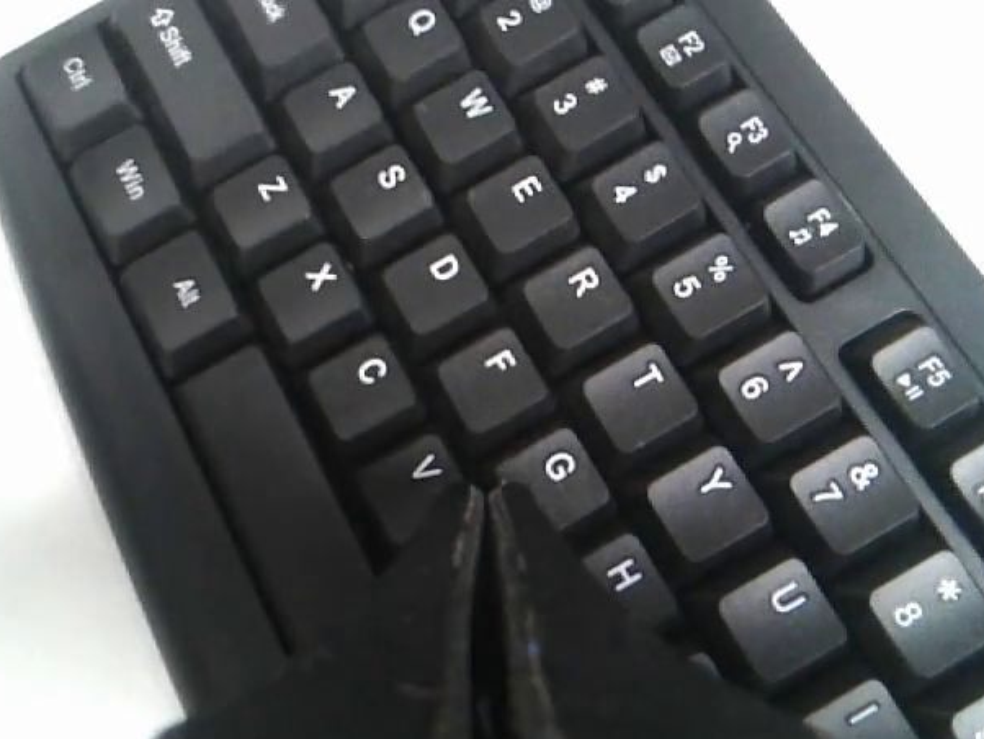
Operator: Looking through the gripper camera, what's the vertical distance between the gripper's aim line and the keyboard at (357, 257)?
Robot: Jog 0.042 metres up.
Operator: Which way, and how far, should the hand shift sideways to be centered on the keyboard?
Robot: It comes to 0.021 metres to the left.
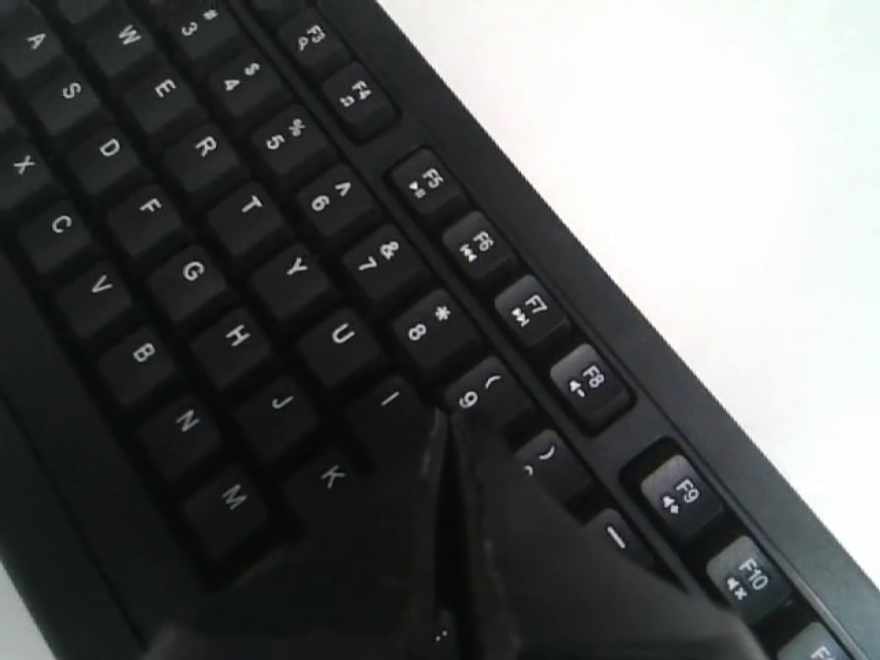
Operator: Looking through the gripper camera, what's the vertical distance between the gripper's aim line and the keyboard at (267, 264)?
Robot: Jog 0.029 metres up.
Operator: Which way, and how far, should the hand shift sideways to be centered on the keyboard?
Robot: It comes to 0.039 metres to the left.
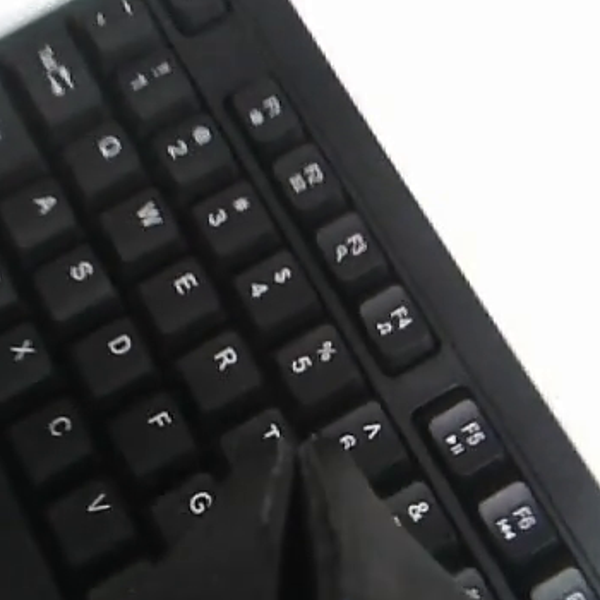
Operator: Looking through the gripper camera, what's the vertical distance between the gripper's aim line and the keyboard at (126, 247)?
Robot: Jog 0.021 metres up.
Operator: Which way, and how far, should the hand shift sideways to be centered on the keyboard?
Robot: It comes to 0.035 metres to the left.
